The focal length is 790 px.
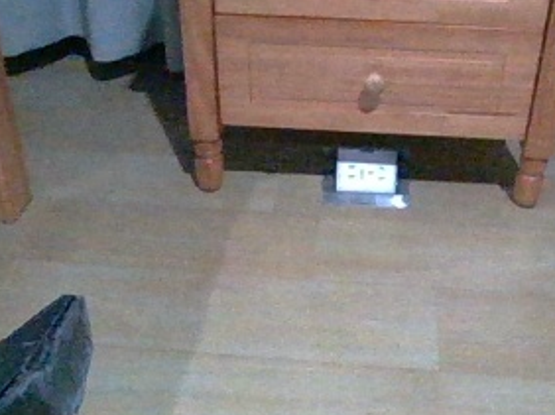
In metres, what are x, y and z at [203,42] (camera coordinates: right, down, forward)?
(-0.085, -0.193, 0.913)

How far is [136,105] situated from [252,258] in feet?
1.423

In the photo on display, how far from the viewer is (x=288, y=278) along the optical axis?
0.897 metres

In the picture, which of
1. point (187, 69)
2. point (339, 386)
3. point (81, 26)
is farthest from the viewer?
point (81, 26)

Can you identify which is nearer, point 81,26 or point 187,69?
point 187,69

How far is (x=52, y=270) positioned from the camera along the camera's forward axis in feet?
2.996

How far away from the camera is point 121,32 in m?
1.265

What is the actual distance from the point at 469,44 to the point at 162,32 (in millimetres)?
585

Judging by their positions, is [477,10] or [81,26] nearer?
[477,10]

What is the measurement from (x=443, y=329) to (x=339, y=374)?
5.09 inches

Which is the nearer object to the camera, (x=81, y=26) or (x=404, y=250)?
(x=404, y=250)

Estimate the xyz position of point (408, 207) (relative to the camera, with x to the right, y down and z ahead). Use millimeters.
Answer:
(170, -1, 1011)

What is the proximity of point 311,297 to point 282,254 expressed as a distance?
82 mm

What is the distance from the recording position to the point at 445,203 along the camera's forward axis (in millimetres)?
1013

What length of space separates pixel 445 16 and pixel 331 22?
0.130 meters

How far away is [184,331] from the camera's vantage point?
0.832m

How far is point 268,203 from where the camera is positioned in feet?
3.333

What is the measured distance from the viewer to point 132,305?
2.835ft

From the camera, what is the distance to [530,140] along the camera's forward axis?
939 mm

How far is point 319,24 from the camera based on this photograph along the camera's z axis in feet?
2.946

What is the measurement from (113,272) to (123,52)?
501 millimetres

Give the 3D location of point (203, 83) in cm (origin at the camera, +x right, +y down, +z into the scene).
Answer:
(-8.8, -14.9, 94.6)

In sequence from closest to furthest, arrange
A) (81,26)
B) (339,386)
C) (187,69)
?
(339,386) → (187,69) → (81,26)
